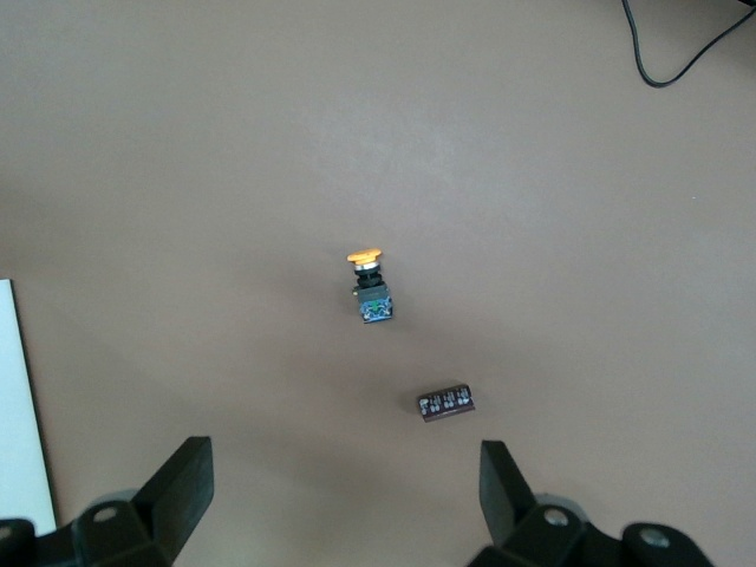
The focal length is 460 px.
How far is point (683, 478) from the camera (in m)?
0.557
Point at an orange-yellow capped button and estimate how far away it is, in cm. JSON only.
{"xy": [369, 285], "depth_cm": 52.0}
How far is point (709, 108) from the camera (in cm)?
49.8
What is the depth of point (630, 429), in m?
0.552
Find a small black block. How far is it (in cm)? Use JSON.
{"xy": [447, 403], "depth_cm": 53.4}
